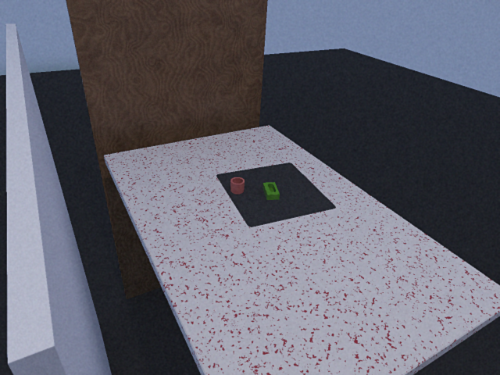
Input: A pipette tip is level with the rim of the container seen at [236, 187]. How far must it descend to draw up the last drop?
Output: 0.028 m
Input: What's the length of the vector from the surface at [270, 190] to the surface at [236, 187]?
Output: 0.101 m
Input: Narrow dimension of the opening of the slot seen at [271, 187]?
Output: 0.017 m
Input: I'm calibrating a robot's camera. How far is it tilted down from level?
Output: 33°
